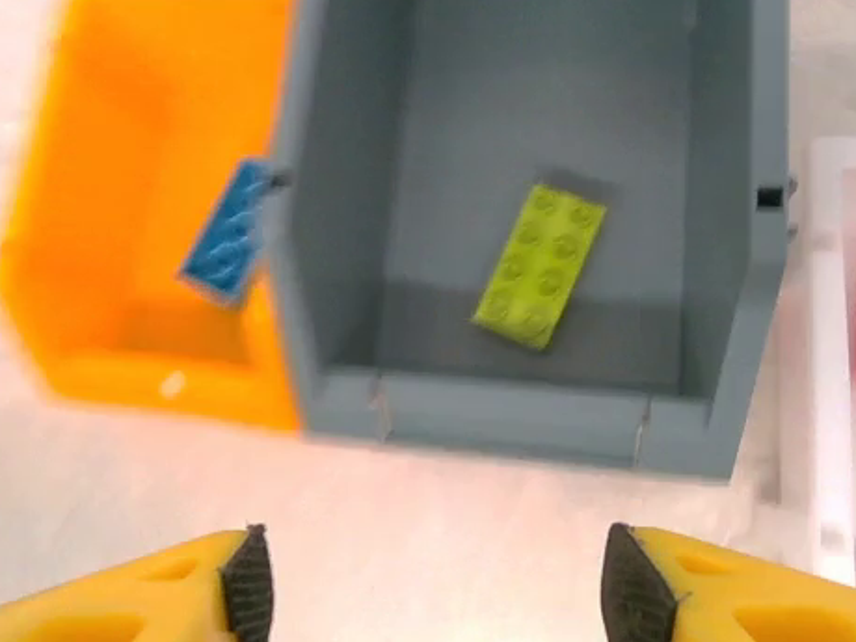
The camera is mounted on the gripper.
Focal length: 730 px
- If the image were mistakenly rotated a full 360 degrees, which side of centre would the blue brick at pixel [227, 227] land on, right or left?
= left
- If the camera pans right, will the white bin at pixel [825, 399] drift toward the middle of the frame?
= yes
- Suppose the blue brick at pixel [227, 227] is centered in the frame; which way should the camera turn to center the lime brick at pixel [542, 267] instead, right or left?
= right
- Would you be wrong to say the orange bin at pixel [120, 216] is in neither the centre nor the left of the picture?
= yes
